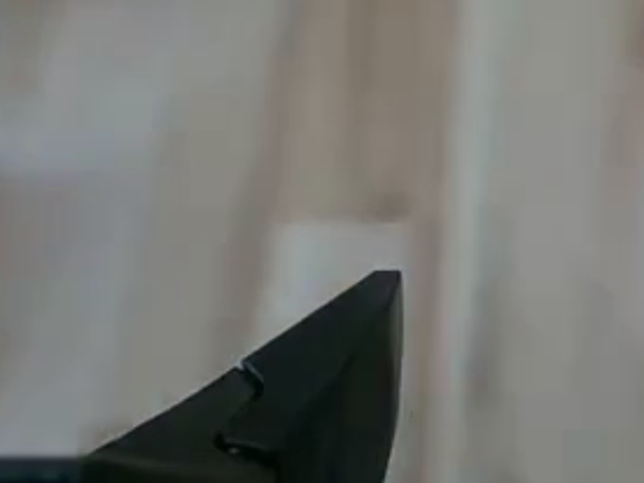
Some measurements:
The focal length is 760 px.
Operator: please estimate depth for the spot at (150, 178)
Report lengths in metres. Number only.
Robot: 0.211
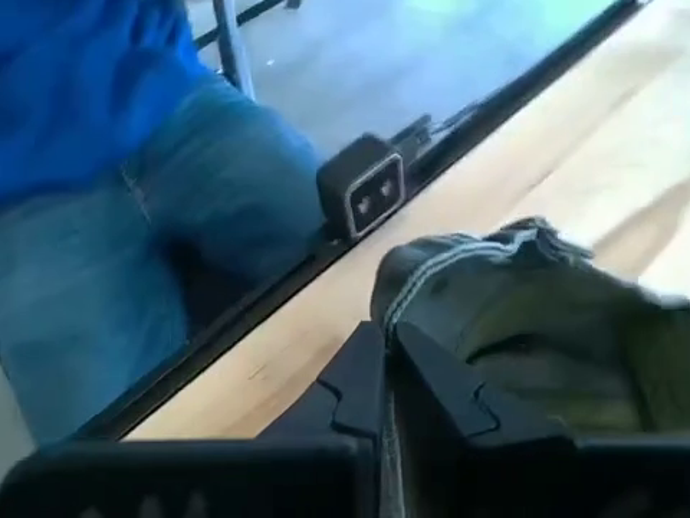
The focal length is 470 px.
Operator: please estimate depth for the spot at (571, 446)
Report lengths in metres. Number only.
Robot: 0.038
